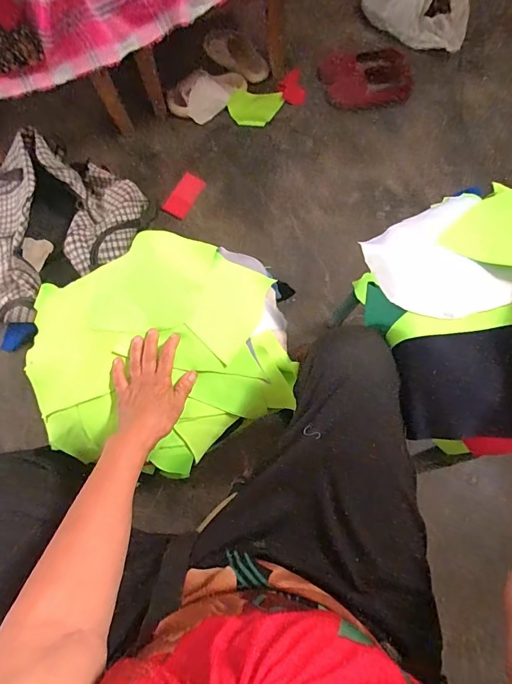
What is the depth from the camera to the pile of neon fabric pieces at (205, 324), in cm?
60.1
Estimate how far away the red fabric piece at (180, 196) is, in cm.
107.8
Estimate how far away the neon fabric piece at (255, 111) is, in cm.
114.6
